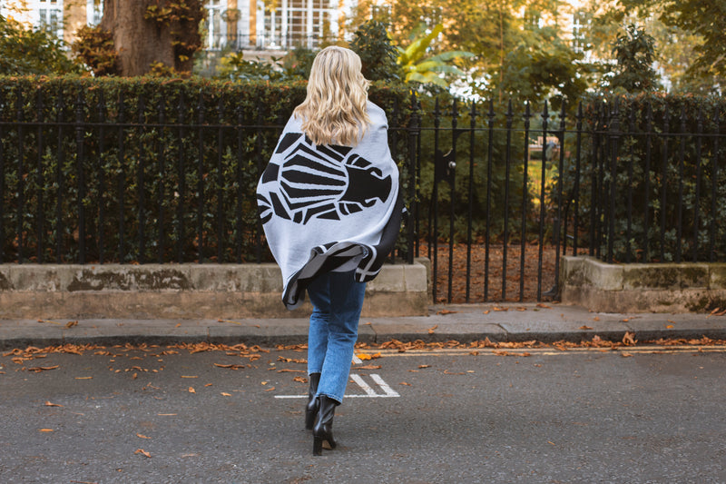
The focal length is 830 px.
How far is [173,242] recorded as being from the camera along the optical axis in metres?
7.50

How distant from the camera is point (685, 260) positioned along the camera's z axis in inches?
318

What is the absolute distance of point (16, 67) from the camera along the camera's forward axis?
8531 millimetres

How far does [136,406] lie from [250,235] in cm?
289

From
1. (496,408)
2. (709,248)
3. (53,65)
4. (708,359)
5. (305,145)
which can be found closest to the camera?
(305,145)

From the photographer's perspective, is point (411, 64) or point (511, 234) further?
point (411, 64)

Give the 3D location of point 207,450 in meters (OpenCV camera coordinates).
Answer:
(-0.75, 1.01, 4.03)

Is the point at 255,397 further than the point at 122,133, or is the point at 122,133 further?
the point at 122,133

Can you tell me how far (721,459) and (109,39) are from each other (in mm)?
8119

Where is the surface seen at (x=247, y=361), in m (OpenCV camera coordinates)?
(-0.83, 0.86, 6.00)

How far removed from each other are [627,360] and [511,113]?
102 inches

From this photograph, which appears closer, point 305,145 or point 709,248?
point 305,145

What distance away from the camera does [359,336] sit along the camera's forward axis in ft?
21.7

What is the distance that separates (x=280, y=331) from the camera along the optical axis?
21.8 ft

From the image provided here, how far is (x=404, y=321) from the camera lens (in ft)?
23.3

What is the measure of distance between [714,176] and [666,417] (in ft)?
12.2

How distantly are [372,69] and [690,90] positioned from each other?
7032 millimetres

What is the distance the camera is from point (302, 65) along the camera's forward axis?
9852 millimetres

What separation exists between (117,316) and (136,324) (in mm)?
342

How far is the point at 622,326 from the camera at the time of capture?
698 centimetres

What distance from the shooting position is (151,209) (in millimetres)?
7359

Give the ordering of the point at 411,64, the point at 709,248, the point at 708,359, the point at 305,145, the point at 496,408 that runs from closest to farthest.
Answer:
1. the point at 305,145
2. the point at 496,408
3. the point at 708,359
4. the point at 709,248
5. the point at 411,64

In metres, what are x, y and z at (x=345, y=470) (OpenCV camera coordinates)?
(-0.08, 1.04, 3.78)
